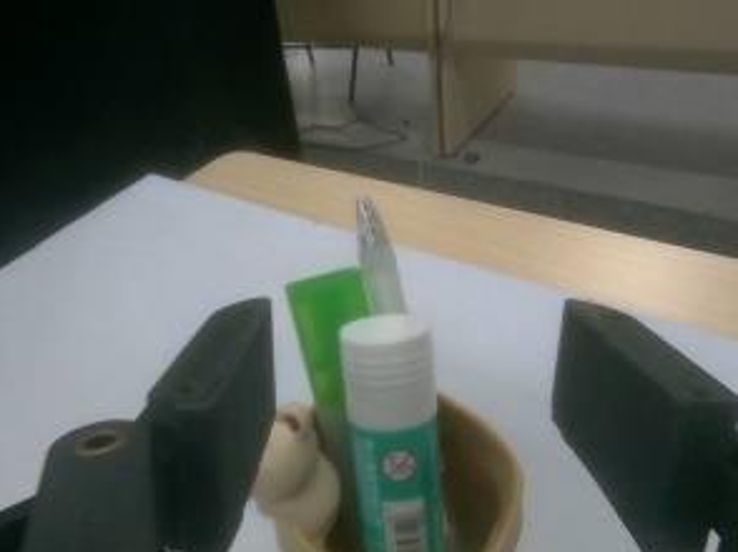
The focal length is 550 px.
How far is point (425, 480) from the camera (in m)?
0.15
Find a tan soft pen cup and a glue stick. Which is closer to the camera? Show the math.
Tan soft pen cup: pixel (483, 470), depth ~ 17.6 cm
Glue stick: pixel (387, 342), depth ~ 14.4 cm
Depths: 14.4 < 17.6
Closer to the camera: glue stick
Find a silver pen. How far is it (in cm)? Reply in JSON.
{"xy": [380, 269], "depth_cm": 16.5}
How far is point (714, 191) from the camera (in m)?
1.52
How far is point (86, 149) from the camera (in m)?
0.88
